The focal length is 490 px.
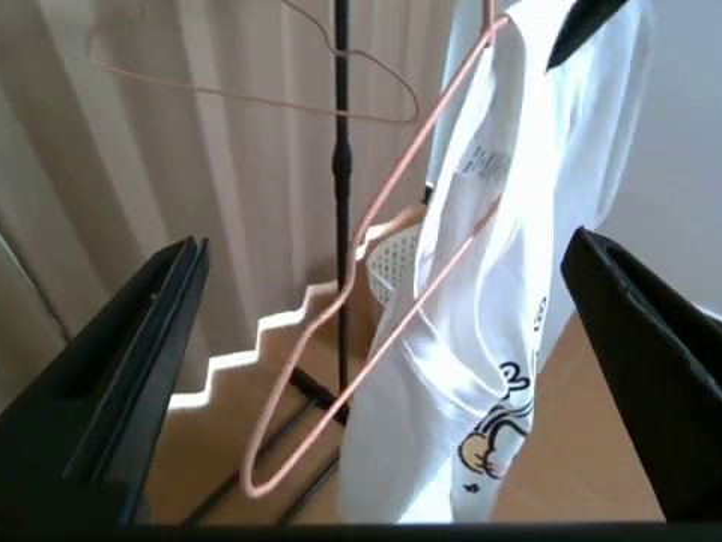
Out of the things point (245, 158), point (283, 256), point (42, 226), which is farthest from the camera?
point (283, 256)

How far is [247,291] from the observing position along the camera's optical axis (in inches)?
56.26

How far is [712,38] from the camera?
1.23 meters

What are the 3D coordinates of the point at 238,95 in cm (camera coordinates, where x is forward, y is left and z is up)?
(105.2, 26.5, 38.0)

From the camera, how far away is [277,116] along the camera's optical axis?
3.907ft

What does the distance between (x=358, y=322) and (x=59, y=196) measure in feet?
3.24

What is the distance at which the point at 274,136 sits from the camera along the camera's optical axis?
121.6 centimetres

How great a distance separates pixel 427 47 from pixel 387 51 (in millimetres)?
235

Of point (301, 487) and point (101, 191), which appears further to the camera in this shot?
point (301, 487)

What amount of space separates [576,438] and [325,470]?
69.2 cm

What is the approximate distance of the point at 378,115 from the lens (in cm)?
151.3

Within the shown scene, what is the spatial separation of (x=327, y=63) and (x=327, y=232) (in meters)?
0.55

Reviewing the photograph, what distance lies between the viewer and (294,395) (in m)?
1.42

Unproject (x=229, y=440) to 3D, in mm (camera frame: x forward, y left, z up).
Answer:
(1325, 359, -465)

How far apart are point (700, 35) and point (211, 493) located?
169.2cm

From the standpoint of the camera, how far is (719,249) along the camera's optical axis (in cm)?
146.3

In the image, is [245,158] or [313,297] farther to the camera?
[313,297]

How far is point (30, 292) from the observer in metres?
0.91

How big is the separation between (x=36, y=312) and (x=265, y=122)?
643 millimetres

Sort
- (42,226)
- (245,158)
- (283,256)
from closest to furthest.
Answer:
(42,226) → (245,158) → (283,256)

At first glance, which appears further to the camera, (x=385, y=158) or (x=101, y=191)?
(x=385, y=158)

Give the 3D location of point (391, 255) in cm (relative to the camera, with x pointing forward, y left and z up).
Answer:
(149.6, -9.6, 4.8)

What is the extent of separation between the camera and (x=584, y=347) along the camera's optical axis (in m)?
1.57
